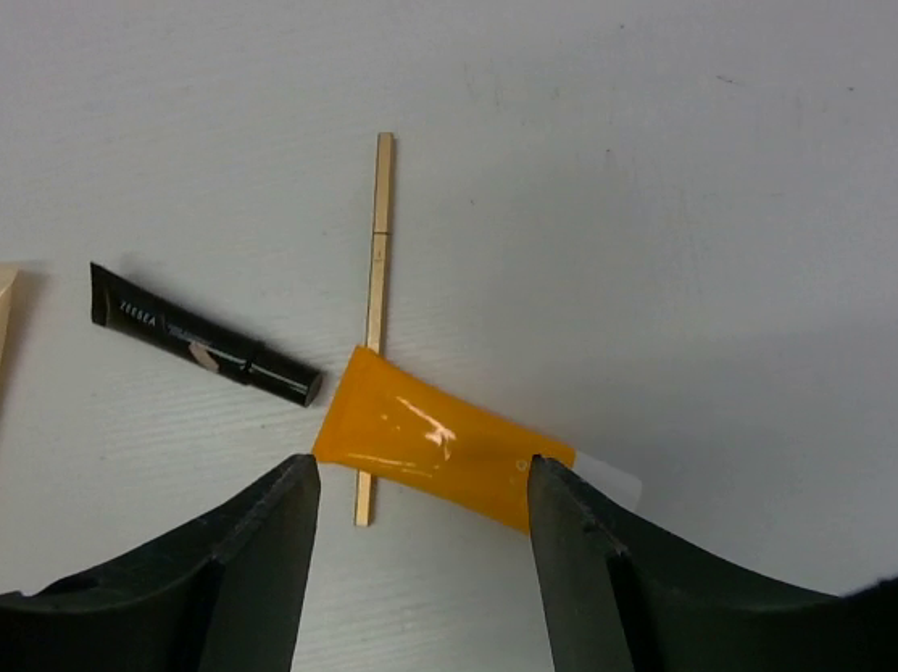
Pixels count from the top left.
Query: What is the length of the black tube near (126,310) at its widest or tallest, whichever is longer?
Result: 0.095 metres
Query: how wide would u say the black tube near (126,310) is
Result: 0.016 metres
